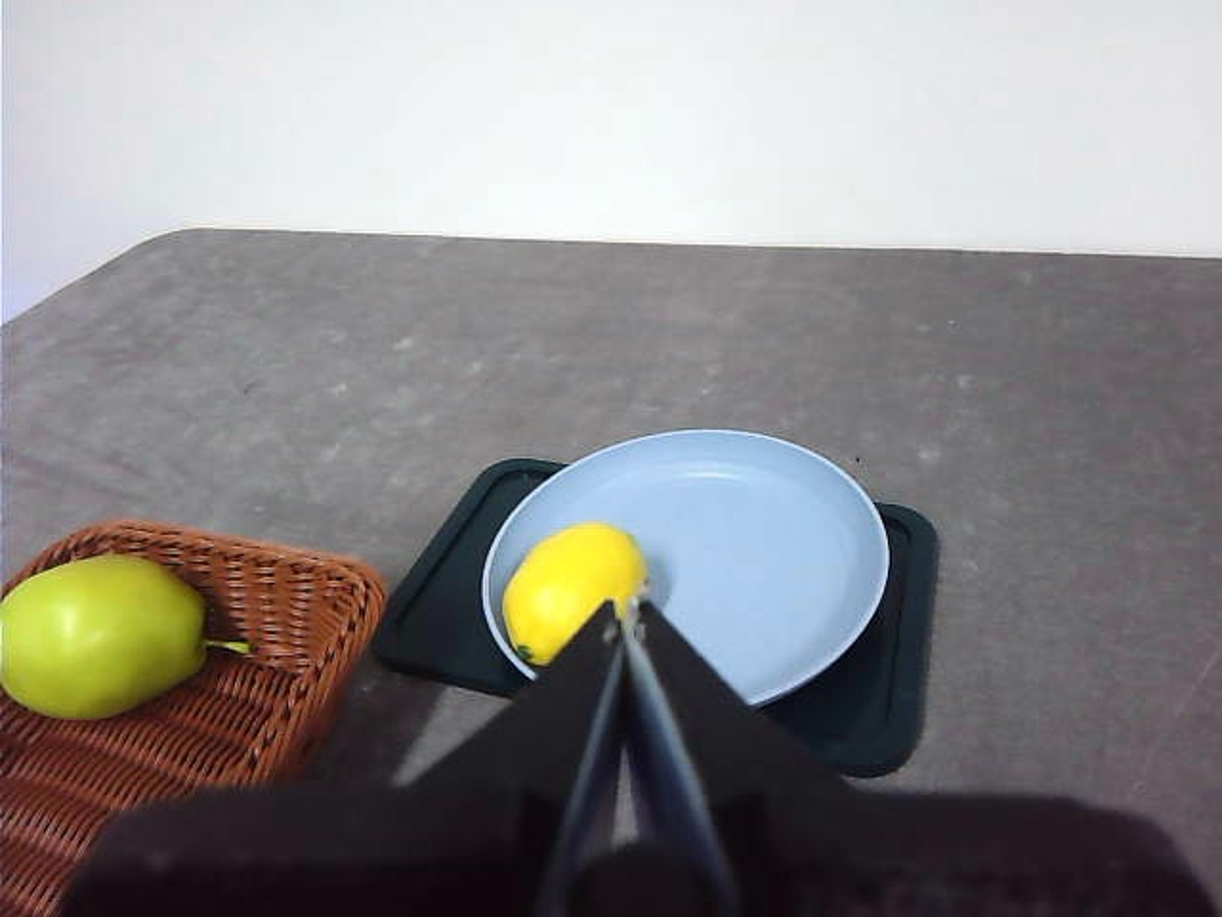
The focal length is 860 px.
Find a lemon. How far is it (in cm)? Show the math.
Position in the image: (587, 564)
Opposite edges: (506, 626), (634, 542)
Span in pixels = sqrt((634 - 506)^2 + (626 - 542)^2) = 153 px
True span ≈ 7.0 cm
Distance = focal length * true span / span in pixels = 860 * 7.0 / 153 = 39.3 cm
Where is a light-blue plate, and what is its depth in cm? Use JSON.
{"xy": [760, 539], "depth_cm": 45.1}
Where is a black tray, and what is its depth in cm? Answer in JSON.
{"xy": [854, 715], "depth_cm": 37.3}
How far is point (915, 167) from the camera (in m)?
0.685
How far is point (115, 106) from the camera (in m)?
0.915
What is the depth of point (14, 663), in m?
0.379
